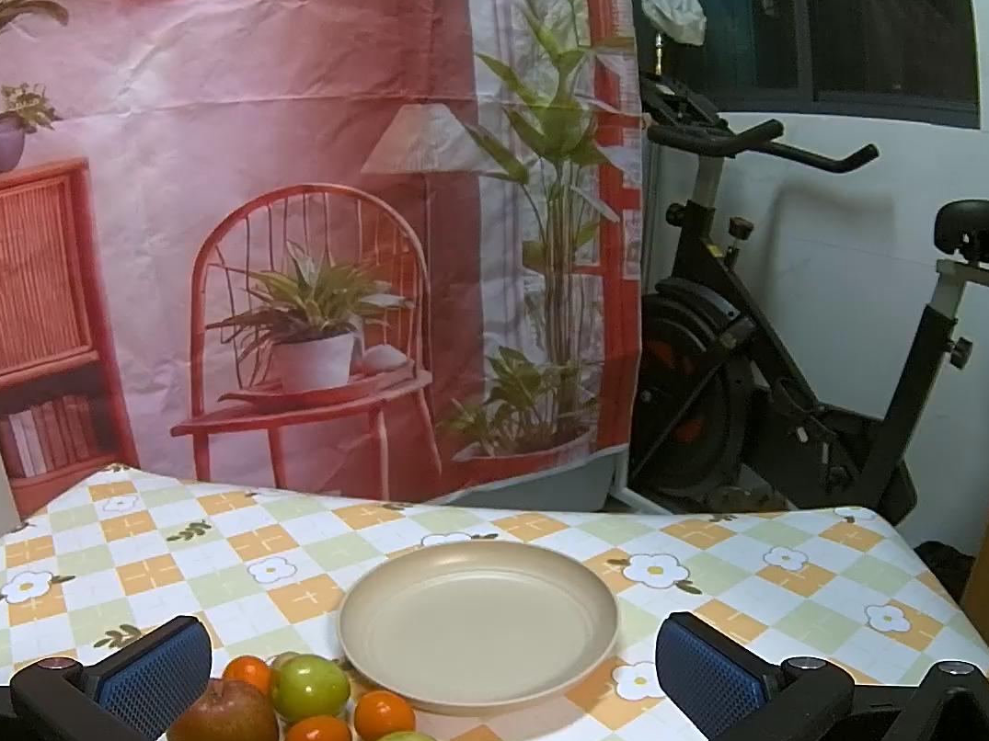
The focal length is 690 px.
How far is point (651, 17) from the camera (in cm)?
150.7
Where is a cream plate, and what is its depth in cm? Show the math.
Location: (479, 621)
Endpoints: (337, 627), (618, 627)
Span in the image = 618 - 337 = 281 px
True span ≈ 19.5 cm
Distance from the camera = focal length · true span / span in the image = 690 · 19.5 / 281 = 47.9 cm
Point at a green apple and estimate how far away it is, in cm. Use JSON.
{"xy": [311, 688], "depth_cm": 39.0}
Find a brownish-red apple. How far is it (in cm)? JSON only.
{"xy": [226, 732], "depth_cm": 34.3}
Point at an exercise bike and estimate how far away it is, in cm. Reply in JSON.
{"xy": [787, 369], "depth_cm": 120.9}
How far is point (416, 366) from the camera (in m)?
1.215
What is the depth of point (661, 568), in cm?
55.6
